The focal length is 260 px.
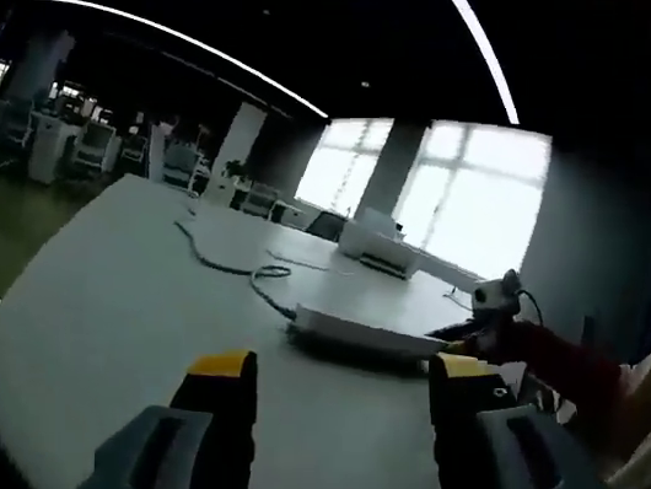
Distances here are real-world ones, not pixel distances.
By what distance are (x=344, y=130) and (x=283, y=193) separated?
1.774 m

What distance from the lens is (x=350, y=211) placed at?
3.717 m

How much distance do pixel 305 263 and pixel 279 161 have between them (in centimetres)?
533.6

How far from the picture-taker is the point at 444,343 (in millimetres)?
307

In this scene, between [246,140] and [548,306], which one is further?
[246,140]

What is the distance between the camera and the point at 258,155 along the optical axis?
5771mm

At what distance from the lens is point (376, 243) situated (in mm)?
1224

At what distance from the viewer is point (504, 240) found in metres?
2.132

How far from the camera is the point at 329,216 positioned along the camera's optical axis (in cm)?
298.2

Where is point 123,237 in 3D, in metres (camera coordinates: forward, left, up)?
(0.300, 0.303, 0.007)

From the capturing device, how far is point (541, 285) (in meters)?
1.741

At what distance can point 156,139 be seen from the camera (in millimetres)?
1065

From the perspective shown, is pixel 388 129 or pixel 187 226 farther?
pixel 388 129

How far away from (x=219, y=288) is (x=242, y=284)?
53 millimetres

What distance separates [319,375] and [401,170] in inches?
131.95

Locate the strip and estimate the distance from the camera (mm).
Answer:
(351, 336), 271 mm

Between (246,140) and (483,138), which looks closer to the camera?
(483,138)

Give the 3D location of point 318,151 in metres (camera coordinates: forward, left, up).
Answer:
(4.668, 0.137, 1.744)
